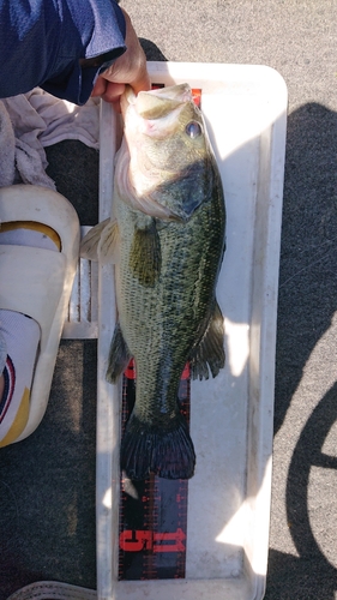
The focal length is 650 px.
Tell me how far into the scene the measuring ruler sits, measured from the camera. A rough figure will do.
72 cm
Tell me how far into the scene the point at x=240, y=342 sits, measured from the camera. A rough figure will do.
73 cm
Tell me how far into the scene the point at x=223, y=35 sits, measured from the camera. A rough figure will do.
73 cm
Tell me how far into the scene the point at x=282, y=417 sits, measured from the camera. A rough figure will do.
76 cm
Tell me how far into the scene the point at x=152, y=381 sits, measured from the camera. A rough figure will do.
62 cm
How long would a straight line from the point at x=282, y=417 to the measuring ruler at x=151, y=502 be? A rough figure will do.
18 cm
